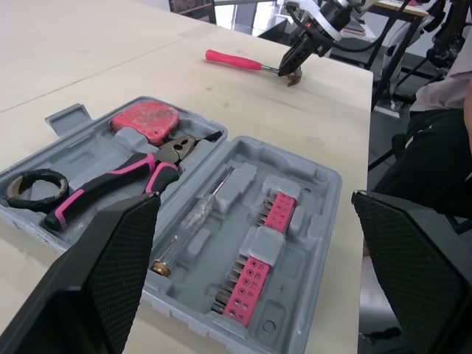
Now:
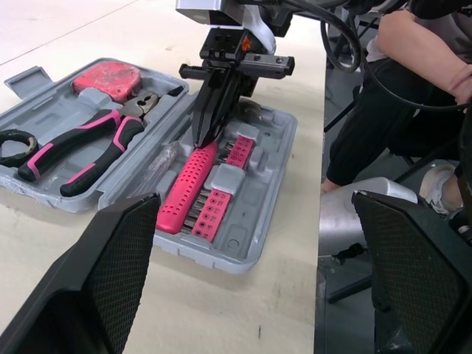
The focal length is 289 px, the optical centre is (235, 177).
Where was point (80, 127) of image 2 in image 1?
[113, 171]
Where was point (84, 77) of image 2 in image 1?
[123, 115]
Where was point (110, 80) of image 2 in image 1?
[148, 120]
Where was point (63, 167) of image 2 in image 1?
[90, 214]
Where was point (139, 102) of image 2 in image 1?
[175, 146]
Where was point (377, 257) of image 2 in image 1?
on the gripper
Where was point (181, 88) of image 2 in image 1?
[220, 133]
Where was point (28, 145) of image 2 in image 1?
[59, 187]
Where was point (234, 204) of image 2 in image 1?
[271, 276]
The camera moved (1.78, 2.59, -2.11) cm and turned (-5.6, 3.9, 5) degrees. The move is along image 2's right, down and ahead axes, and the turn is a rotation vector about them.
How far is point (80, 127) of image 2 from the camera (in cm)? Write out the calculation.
In image 1: (113, 171)
Lens distortion: small
With the camera's turn undone = (113, 171) rotated by (5.6, -3.9, -5) degrees = (87, 154)
Parallax in y = 154 − 127 = 27 px
Pixels from centre = 154 − 177 = -23 px
Depth = (focal length × move down − pixels from centre × move ahead) / parallax = (289 × 2.59 − (-23) × (-2.11)) / 27 = (748.51 − 48.53) / 27 = 699.98 / 27 = 25.9 cm
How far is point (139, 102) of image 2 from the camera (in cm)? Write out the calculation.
In image 1: (175, 146)
Lens distortion: small
With the camera's turn undone = (175, 146) rotated by (5.6, -3.9, -5) degrees = (149, 123)
Parallax in y = 123 − 102 = 21 px
Pixels from centre = 123 − 177 = -54 px
Depth = (focal length × move down − pixels from centre × move ahead) / parallax = (289 × 2.59 − (-54) × (-2.11)) / 21 = (748.51 − 113.94) / 21 = 634.57 / 21 = 30.2 cm
